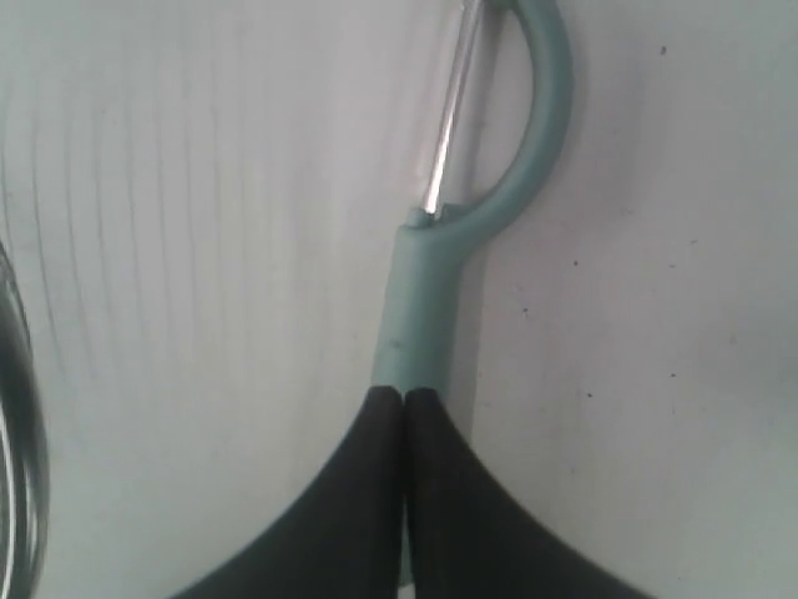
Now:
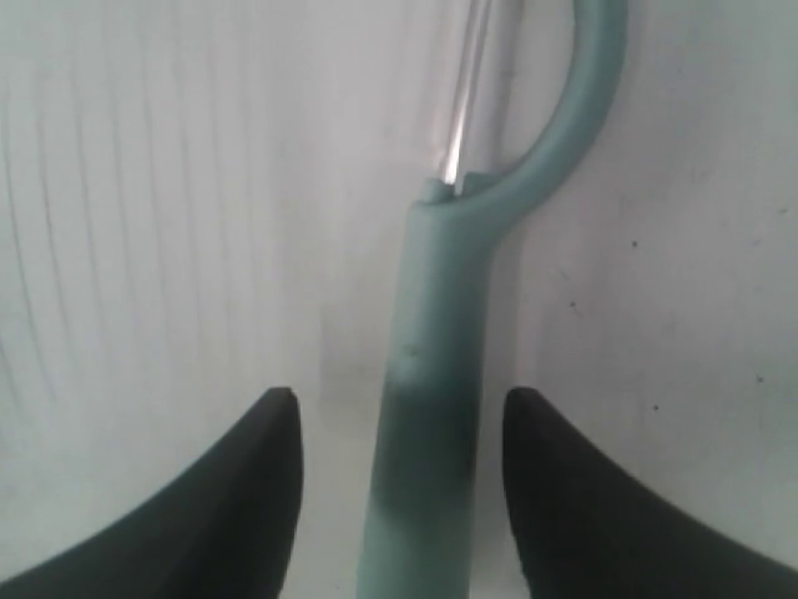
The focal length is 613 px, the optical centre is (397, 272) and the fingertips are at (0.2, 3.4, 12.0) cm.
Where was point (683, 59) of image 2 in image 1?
[620, 116]
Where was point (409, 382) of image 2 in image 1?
[392, 369]
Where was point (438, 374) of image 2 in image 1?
[415, 364]
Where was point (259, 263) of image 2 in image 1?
[273, 271]
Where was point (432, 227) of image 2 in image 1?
[414, 247]
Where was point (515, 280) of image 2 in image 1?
[480, 289]
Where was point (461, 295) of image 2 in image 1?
[437, 301]
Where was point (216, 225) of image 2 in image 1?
[238, 238]
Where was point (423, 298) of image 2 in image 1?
[406, 304]
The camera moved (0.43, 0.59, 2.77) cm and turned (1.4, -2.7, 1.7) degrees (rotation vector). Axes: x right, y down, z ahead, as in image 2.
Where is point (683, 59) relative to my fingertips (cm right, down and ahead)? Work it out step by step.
Same point in image 1: (620, 116)
Lens distortion: small
Corrected for the turn = (620, 116) rotated by (-1.4, 2.7, -1.7) degrees = (647, 122)
Disparity in y = 122 − 59 = 63 px
Pixels from centre = 122 − 272 = -150 px
Depth = (focal length × move down − pixels from centre × move ahead) / disparity = (613 × 0.59 − (-150) × 2.77) / 63 = (361.67 − (-415.5)) / 63 = 777.17 / 63 = 12.3 cm
Right of the camera = (x − centre x) × depth / focal length = (683 − 397) × 12.3 / 613 = 5.7 cm
Down from the camera = (y − centre y) × depth / focal length = (59 − 272) × 12.3 / 613 = -4.3 cm
Offset = (right, down, depth) − fingertips = (5.7, -4.3, 12.3) − (0.2, 3.4, 12.0) = (5.5, -7.7, 0.3) cm
Between the fingers? no
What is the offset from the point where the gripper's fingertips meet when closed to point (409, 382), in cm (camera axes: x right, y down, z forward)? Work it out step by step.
Same point in image 1: (392, 369)
Lens distortion: small
Corrected for the turn = (392, 369) rotated by (-1.4, 2.7, -1.7) degrees = (424, 384)
Disparity in x = 424 − 409 = 15 px
Pixels from centre = 424 − 397 = 27 px
Depth = (focal length × move right − pixels from centre × move ahead) / disparity = (613 × 0.43 − 27 × 2.77) / 15 = (263.59 − 74.79) / 15 = 188.8 / 15 = 12.6 cm
Right of the camera = (x − centre x) × depth / focal length = (409 − 397) × 12.6 / 613 = 0.2 cm
Down from the camera = (y − centre y) × depth / focal length = (382 − 272) × 12.6 / 613 = 2.3 cm
Offset = (right, down, depth) − fingertips = (0.2, 2.3, 12.6) − (0.2, 3.4, 12.0) = (0.0, -1.1, 0.6) cm
Between the fingers? maybe
